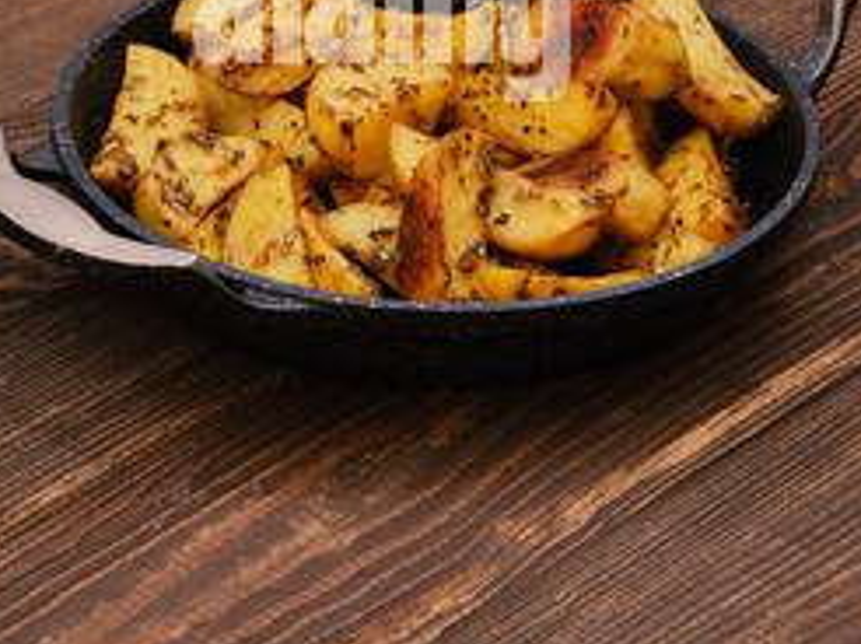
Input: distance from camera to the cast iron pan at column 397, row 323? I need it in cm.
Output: Roughly 132.2 cm
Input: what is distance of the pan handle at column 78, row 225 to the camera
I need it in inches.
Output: Roughly 53.1 in
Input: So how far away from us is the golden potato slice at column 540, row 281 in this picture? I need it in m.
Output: Roughly 1.339 m
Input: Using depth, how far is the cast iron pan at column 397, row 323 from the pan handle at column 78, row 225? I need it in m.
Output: Roughly 0.110 m
